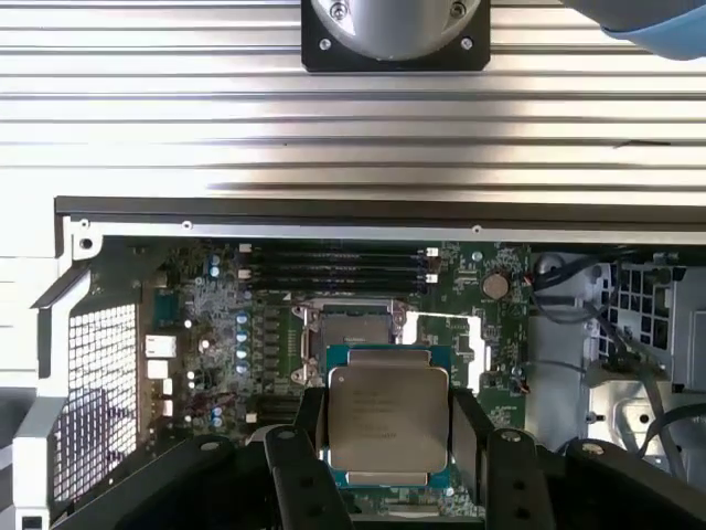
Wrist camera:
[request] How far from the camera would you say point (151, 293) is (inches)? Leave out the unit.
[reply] 13.5
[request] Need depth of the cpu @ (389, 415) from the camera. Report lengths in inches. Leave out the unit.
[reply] 6.1
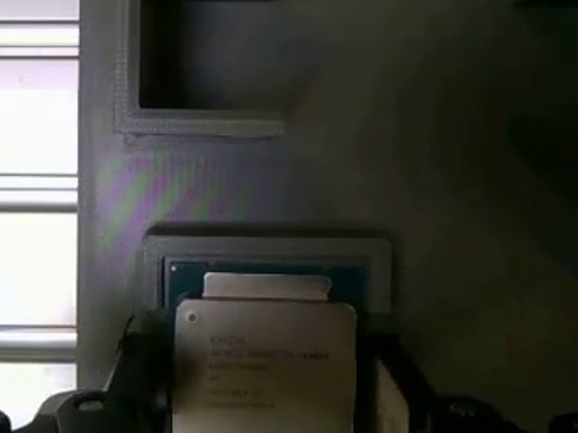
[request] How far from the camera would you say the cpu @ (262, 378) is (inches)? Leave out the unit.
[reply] 6.3
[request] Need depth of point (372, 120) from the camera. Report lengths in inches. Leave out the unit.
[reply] 6.5
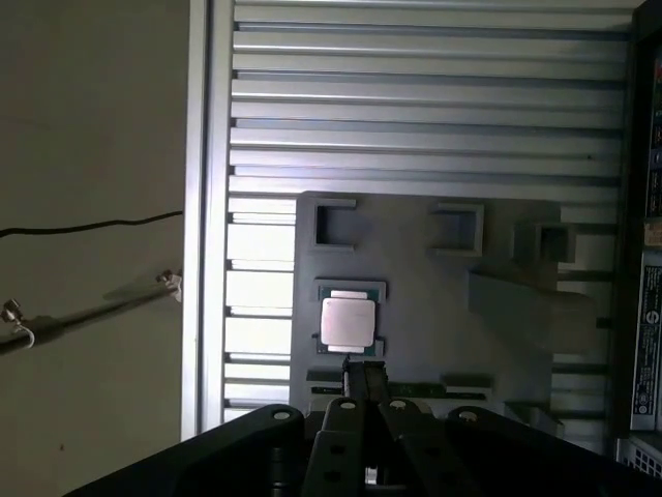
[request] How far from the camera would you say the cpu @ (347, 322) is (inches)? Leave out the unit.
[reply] 12.7
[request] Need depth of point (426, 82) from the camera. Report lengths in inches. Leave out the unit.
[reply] 13.2
